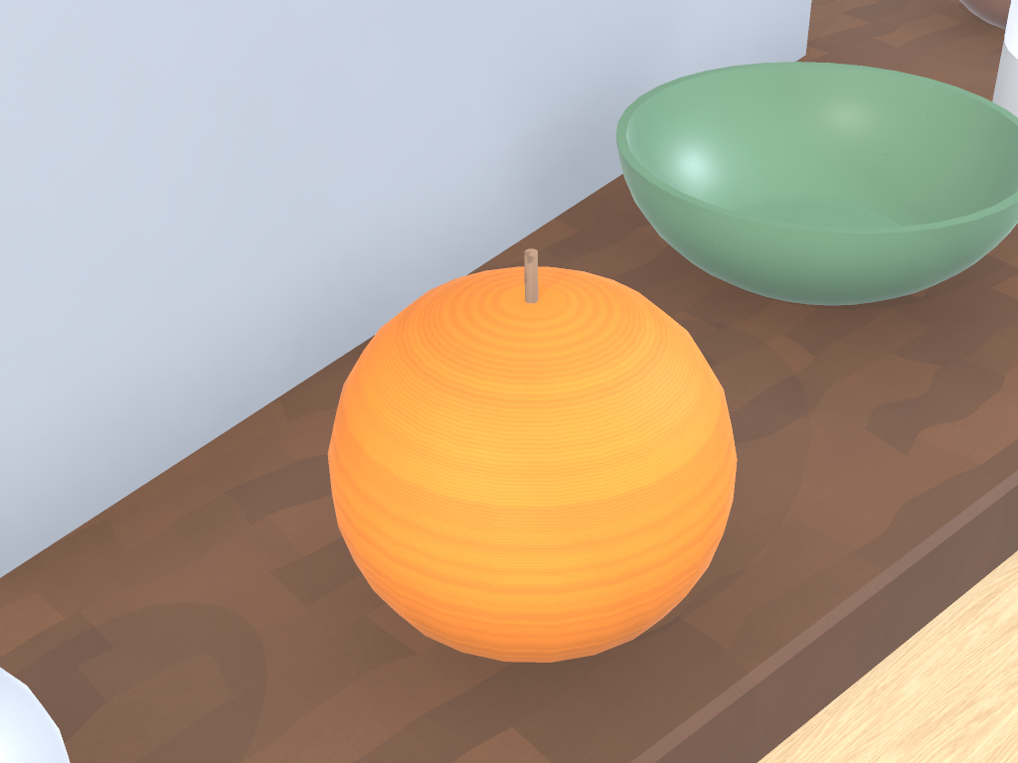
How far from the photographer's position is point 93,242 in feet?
0.99

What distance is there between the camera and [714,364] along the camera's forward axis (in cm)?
38.0

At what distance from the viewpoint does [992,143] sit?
0.42 meters

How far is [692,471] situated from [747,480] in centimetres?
8.8

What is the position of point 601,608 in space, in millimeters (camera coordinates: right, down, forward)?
(17, 41, 252)

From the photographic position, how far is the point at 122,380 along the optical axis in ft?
1.05

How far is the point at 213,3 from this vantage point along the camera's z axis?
307 millimetres

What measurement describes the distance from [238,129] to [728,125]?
191 mm

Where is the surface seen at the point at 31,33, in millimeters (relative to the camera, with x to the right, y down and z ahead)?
(-93, -68, 272)

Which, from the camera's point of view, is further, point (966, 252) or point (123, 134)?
point (966, 252)

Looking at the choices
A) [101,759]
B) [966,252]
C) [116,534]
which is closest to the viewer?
[101,759]

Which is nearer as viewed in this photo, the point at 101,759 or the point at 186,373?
the point at 101,759

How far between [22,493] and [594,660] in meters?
0.13

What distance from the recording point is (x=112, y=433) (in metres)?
0.32

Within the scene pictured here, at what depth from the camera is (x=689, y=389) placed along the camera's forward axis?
257mm

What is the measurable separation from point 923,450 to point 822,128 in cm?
15.2

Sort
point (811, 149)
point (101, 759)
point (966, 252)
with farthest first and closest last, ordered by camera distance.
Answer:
point (811, 149) > point (966, 252) > point (101, 759)

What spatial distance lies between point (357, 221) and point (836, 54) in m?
0.29

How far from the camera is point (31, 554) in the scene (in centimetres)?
31.5

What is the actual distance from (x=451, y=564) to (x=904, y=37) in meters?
0.43

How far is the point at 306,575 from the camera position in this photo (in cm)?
31.0

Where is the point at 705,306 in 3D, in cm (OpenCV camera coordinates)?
(5.7, -2.2, 40.6)
